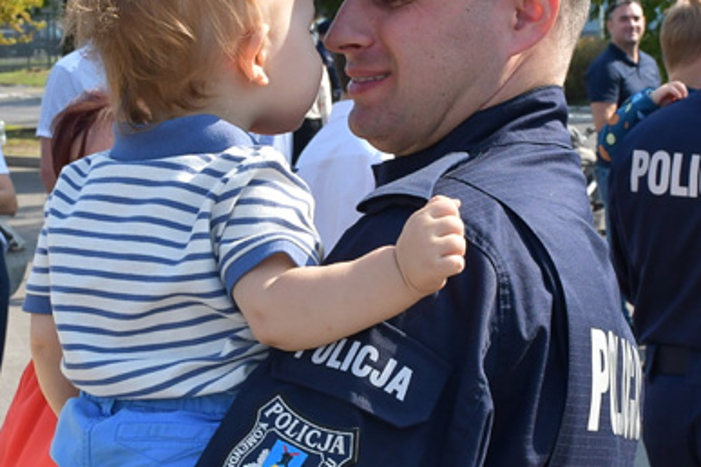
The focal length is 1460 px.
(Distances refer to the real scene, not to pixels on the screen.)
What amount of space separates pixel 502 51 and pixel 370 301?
42 cm

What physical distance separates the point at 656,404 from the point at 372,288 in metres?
2.42

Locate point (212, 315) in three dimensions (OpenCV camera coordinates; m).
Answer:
(-0.17, 0.10, 1.83)

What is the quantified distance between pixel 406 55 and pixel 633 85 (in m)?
8.33

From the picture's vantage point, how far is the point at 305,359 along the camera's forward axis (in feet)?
5.33

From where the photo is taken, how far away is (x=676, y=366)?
3857 millimetres

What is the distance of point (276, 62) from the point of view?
2.05 m

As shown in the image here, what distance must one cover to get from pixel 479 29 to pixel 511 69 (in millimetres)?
68

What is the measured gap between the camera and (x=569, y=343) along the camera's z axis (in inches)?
62.8

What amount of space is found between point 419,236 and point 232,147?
0.48m

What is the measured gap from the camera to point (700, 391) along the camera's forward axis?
377 cm

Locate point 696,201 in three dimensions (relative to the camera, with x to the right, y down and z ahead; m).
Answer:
(0.91, -0.08, 3.86)

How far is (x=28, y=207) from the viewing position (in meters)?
17.4

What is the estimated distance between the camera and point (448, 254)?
1526 millimetres

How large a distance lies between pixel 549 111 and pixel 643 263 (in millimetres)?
2225

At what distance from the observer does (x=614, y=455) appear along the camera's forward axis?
5.40 ft

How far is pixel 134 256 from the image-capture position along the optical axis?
1.86m

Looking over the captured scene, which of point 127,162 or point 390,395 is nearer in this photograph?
point 390,395

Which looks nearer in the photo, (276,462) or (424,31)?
(276,462)

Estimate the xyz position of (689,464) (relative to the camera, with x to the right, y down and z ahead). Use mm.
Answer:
(869, 592, 3776)

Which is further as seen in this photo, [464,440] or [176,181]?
[176,181]
